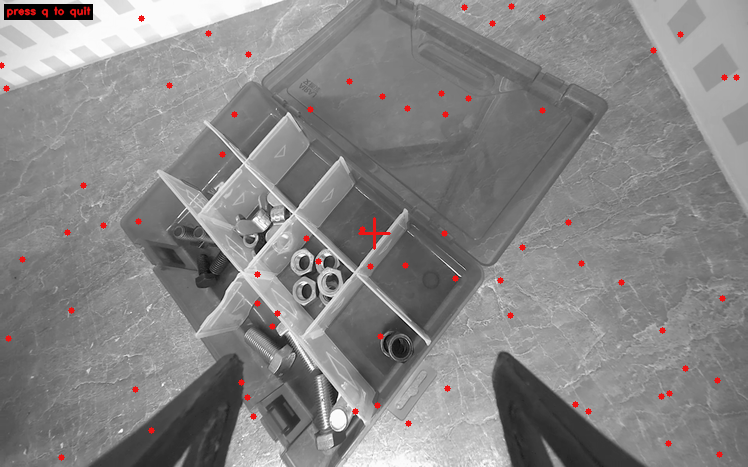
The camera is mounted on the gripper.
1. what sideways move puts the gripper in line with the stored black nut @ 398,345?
Roughly 2.8 centimetres right.
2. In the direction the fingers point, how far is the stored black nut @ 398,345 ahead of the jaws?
Approximately 9.2 centimetres.
